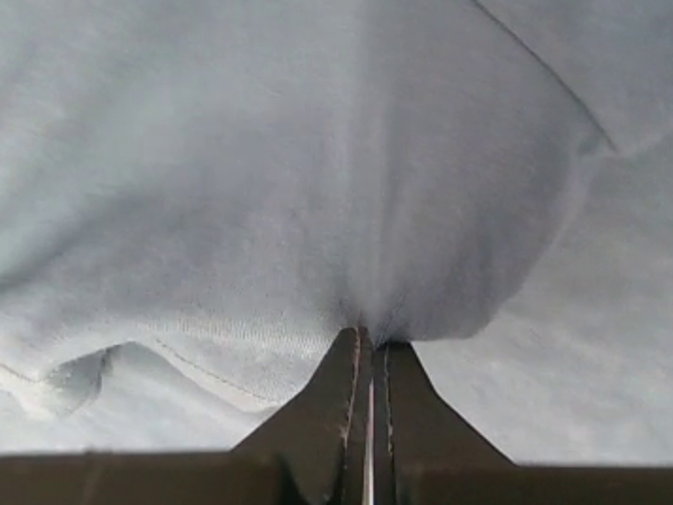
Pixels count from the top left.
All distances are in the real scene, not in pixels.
Distance (the spot at (x=215, y=204), the spot at (x=468, y=168)): 6.0 cm.
the spot at (x=215, y=204) observed depth: 17.2 cm.
3D distance between the spot at (x=477, y=108) and the spot at (x=406, y=14): 2.2 cm.
the spot at (x=477, y=108) camera range: 13.7 cm.
